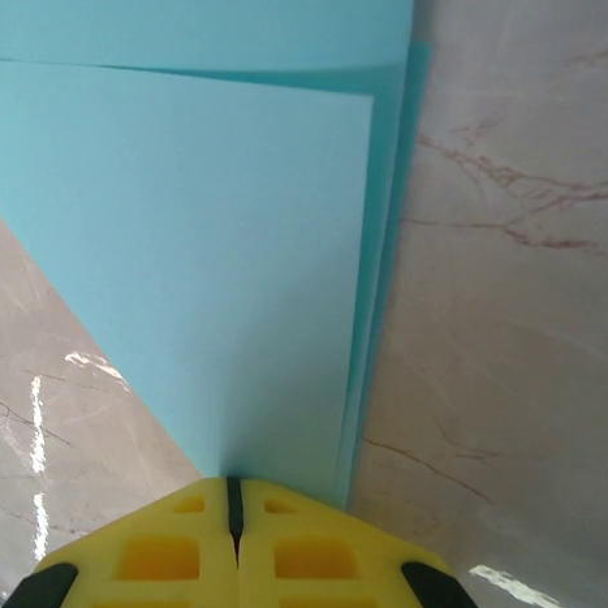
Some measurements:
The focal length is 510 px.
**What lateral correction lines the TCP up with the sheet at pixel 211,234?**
Close to 0.004 m left.

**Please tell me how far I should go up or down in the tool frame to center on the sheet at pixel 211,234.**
Jog 0.051 m up.

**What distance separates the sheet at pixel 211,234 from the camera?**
The sheet at pixel 211,234 sits about 0.072 m away.

